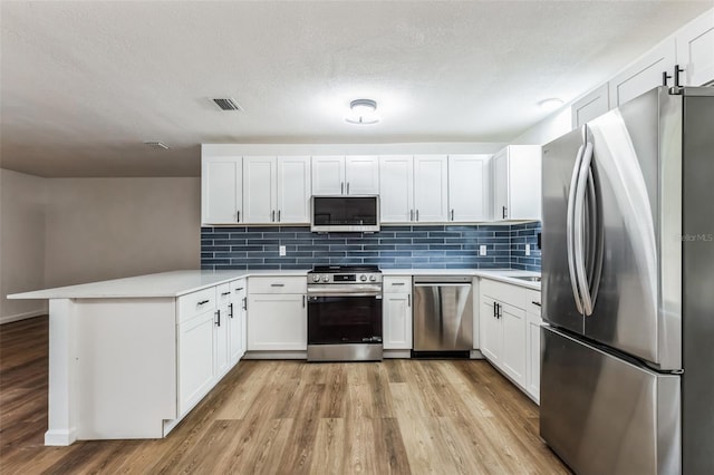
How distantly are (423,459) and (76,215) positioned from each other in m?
6.58

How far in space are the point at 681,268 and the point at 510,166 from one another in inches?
89.6

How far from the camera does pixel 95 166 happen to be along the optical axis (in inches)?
204

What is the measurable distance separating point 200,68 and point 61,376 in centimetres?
201

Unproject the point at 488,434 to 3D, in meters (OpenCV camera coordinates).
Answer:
(0.79, 1.18, 2.18)

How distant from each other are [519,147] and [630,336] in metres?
2.40

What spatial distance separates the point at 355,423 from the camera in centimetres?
233

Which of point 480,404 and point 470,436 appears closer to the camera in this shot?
point 470,436

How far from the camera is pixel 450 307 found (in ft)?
11.7

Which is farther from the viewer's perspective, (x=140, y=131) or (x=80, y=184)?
(x=80, y=184)

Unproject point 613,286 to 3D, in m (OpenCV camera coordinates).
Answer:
(1.04, 0.20, 1.48)

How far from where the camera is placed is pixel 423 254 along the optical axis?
421cm

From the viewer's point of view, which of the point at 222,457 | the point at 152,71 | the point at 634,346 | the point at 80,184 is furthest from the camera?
the point at 80,184

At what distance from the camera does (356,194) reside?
3.87 meters

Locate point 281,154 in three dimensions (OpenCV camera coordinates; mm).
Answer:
(-837, -924, 4043)

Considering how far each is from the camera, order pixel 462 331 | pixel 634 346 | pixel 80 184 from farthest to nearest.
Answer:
pixel 80 184 → pixel 462 331 → pixel 634 346

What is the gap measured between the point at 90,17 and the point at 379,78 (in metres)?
1.61

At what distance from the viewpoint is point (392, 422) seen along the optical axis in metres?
2.33

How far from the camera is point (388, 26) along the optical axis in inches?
73.6

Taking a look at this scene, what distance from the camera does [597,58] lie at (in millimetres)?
2227

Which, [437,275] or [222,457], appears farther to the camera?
[437,275]

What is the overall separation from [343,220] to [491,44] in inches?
86.1

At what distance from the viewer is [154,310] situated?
7.17 feet
